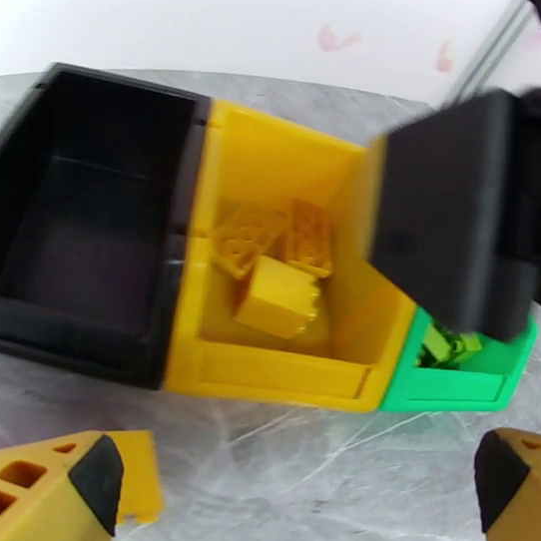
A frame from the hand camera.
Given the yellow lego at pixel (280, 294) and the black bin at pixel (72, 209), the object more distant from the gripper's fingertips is the black bin.
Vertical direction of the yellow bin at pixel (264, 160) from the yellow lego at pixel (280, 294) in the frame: up
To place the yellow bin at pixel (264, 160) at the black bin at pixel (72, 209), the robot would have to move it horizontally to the left in the image.
